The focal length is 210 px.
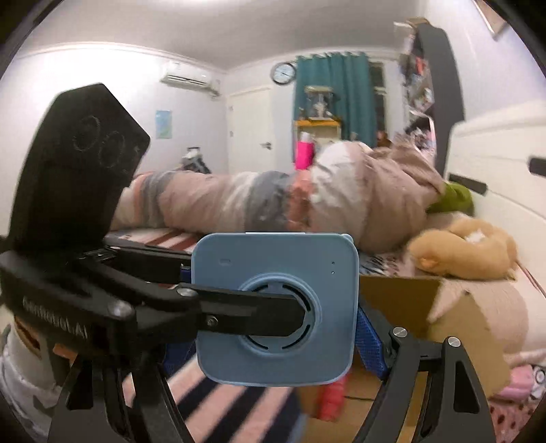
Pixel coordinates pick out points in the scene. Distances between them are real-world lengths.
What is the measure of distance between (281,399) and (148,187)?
91.4 centimetres

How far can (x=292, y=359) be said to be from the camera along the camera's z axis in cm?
8.9

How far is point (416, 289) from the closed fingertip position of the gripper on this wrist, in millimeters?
184

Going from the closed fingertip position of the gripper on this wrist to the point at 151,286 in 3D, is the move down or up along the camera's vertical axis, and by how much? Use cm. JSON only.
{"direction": "up", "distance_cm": 1.9}

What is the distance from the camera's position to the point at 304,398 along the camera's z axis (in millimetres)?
227

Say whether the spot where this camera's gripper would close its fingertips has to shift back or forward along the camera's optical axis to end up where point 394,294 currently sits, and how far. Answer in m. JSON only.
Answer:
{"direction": "forward", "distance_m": 0.082}

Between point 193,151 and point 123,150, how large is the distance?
2.826 meters

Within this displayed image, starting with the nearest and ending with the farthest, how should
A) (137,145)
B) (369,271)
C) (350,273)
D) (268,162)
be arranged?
(350,273) → (137,145) → (369,271) → (268,162)

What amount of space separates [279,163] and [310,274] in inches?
130.03

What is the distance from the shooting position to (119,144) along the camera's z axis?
0.305 feet

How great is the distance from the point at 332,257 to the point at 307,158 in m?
2.729

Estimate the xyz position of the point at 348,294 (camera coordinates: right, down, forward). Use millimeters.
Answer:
(35, 29, 90)

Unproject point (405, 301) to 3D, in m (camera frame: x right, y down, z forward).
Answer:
(0.161, 0.083, 0.207)

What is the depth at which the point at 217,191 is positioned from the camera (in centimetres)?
73.9

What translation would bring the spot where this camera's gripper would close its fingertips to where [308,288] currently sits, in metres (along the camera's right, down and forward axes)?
(0.014, -0.013, -0.044)

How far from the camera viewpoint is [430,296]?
0.191 metres

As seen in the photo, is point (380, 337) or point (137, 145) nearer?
point (380, 337)

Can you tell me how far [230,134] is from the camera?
3.387 m

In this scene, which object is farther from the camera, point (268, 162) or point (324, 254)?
point (268, 162)

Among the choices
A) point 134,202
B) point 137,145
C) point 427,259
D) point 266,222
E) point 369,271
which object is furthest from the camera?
point 134,202

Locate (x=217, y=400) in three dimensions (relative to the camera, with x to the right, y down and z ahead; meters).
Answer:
(-0.078, 0.239, 0.220)

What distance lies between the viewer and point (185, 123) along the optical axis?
102.30 inches

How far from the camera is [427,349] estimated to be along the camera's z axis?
0.193 feet

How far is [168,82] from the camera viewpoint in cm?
210.8

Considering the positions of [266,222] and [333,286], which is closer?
[333,286]

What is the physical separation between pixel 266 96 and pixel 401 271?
10.981ft

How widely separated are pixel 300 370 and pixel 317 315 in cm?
3.4
